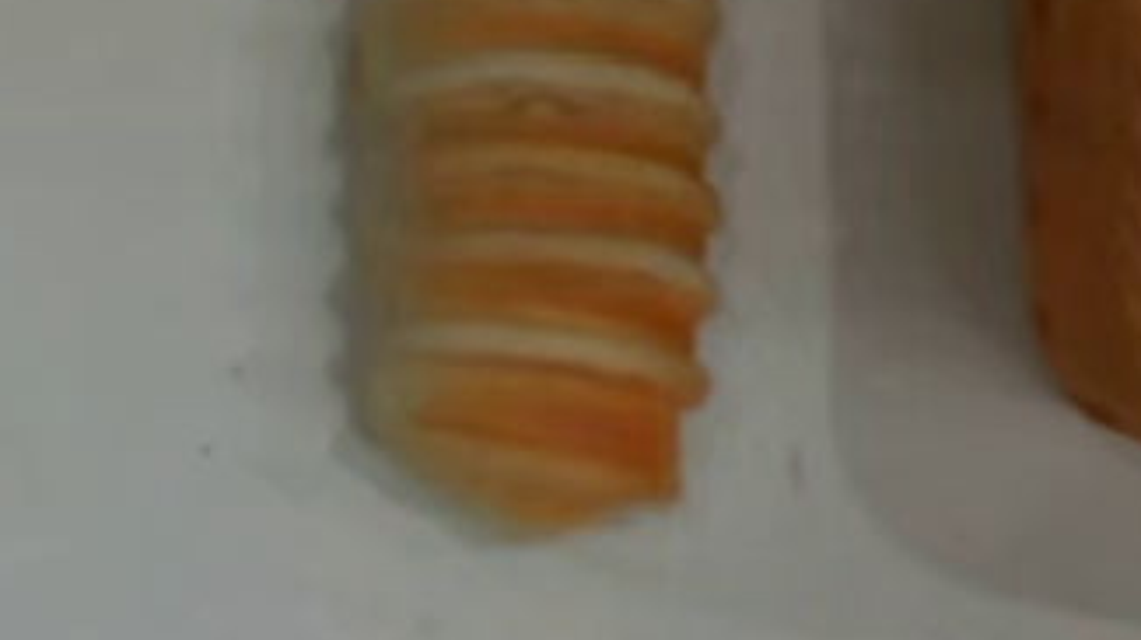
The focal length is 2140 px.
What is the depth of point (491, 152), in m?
0.350
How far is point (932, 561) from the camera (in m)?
0.394
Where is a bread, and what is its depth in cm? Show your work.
Position in the image: (533, 33)
Opposite edges: (358, 112), (708, 107)
Size in pixels = sqrt((708 - 358)**2 + (112 - 107)**2) = 350 px
Actual size ~ 6.0 cm
Distance from the camera = focal length * actual size / size in pixels = 2140 * 6.0 / 350 = 36.7 cm
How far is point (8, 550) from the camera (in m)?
0.356
